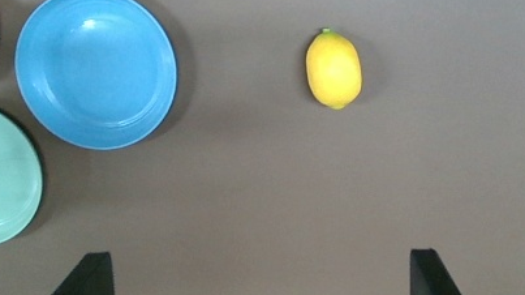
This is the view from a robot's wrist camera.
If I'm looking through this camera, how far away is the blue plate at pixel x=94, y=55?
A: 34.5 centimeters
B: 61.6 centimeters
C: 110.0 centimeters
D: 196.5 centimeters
B
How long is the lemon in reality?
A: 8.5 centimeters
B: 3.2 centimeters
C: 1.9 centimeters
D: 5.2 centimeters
A
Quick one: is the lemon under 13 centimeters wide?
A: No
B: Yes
B
